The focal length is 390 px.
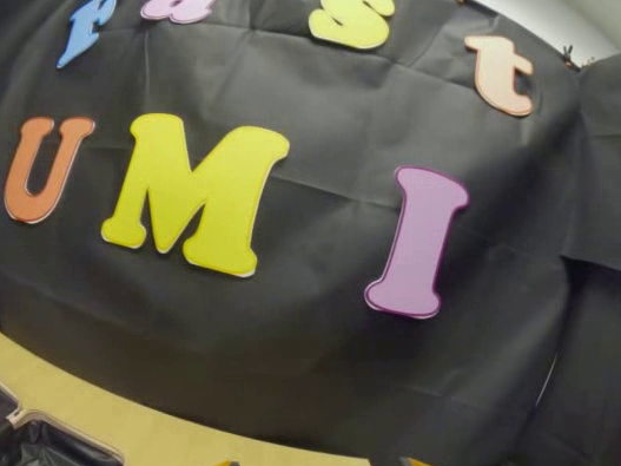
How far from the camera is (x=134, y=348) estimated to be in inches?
30.03

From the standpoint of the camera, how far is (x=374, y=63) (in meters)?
0.78

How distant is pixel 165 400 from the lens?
77.0 cm

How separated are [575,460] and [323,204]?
2.894 ft

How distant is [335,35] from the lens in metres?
0.80

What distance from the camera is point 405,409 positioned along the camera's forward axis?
76.0cm

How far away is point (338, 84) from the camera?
786mm

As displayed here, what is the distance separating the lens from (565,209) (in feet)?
2.64

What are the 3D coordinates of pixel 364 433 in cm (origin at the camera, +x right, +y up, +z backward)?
(12.6, -50.5, -76.1)

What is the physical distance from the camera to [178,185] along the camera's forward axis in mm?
771

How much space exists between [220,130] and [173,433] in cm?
72.7

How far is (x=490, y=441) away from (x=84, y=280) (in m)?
1.08

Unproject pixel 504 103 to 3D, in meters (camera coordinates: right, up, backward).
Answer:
(0.439, 0.376, -0.793)

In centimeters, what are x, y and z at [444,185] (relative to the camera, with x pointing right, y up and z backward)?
(27.3, 12.2, -77.1)

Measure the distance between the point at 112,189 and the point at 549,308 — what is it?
1.02 m

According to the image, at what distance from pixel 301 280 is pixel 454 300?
32.8cm

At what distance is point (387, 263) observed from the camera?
0.76m

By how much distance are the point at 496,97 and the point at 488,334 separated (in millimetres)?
627
